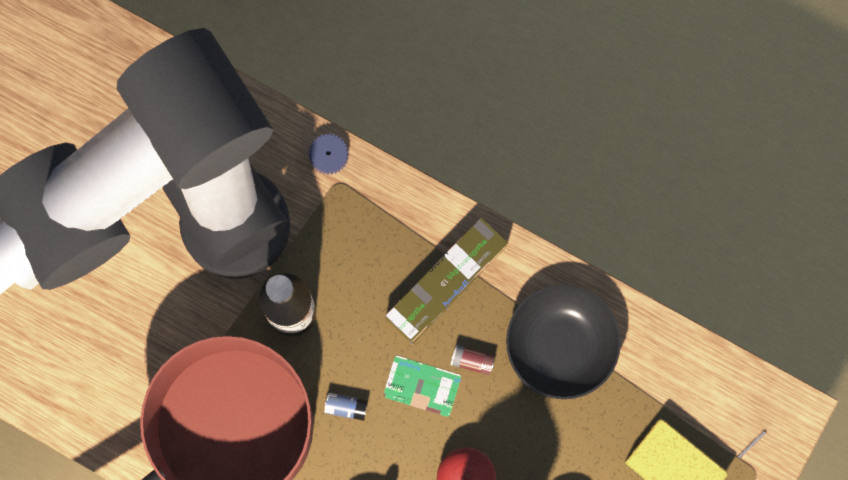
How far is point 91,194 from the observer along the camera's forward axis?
5.928 feet

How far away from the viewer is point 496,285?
2.330m

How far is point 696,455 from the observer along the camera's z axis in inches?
88.96

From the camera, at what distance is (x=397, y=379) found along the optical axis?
230.7cm

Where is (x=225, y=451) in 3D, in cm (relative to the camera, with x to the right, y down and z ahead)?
(-24.4, 26.0, 228.8)

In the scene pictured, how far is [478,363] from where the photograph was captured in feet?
7.500

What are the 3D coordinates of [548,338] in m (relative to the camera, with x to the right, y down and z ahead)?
(0.155, 0.122, 2.313)

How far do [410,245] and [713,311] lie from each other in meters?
0.893

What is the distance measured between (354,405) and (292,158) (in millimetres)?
325

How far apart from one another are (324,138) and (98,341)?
0.378m

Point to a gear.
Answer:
(332, 159)

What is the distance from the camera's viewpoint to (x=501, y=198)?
3097 mm

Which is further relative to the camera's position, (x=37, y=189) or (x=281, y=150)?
(x=281, y=150)

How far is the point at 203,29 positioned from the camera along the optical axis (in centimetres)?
173.5

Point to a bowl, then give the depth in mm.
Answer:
(563, 342), 2312 mm

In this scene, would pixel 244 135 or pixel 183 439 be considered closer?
pixel 244 135

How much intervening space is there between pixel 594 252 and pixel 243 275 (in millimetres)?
930

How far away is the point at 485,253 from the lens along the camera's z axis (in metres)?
2.296
